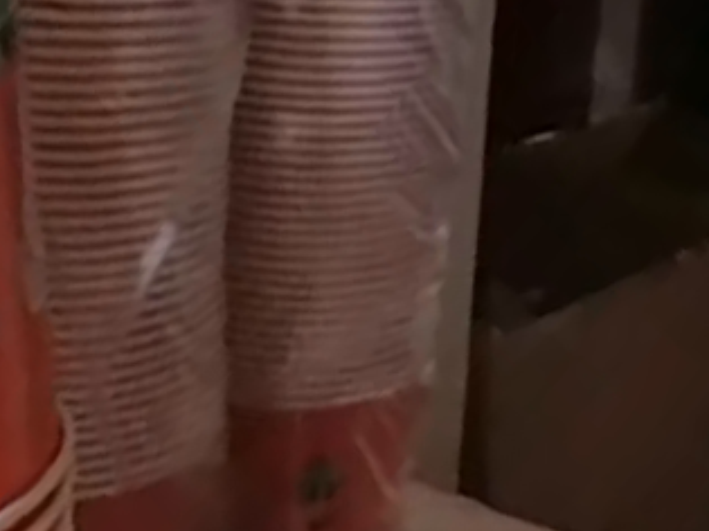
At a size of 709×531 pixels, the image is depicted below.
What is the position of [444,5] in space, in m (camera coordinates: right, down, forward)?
(0.051, -0.147, 0.741)

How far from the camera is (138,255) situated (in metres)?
0.624

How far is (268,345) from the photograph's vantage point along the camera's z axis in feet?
2.441

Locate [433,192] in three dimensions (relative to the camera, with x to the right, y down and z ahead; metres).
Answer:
(0.046, -0.043, 0.776)

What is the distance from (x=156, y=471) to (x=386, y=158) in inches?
8.33

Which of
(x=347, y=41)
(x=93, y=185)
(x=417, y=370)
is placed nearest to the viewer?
(x=93, y=185)

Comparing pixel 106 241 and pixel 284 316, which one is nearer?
pixel 106 241

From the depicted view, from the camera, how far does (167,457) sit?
0.690 metres

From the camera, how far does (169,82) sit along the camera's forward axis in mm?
610

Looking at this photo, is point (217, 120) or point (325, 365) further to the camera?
point (325, 365)

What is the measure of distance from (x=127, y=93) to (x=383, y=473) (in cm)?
31.3

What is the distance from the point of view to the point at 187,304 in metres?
0.666

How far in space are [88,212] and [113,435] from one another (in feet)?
0.378

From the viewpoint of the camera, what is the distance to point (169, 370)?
2.191 feet

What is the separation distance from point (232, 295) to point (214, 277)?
0.044 meters

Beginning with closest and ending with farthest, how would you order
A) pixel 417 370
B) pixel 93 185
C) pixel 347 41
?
pixel 93 185, pixel 347 41, pixel 417 370

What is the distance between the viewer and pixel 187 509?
739 mm

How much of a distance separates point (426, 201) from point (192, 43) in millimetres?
211

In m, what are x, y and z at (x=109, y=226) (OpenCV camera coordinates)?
(-0.112, -0.018, 0.614)

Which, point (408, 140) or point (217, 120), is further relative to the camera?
point (408, 140)

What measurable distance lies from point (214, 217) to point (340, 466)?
19.6 centimetres

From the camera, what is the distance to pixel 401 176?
753 millimetres

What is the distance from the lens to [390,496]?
31.99 inches
